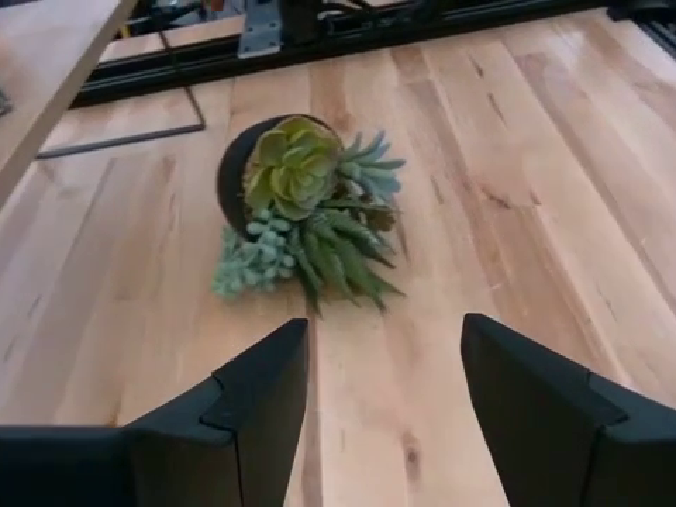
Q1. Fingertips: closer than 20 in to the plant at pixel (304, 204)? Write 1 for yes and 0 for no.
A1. 1

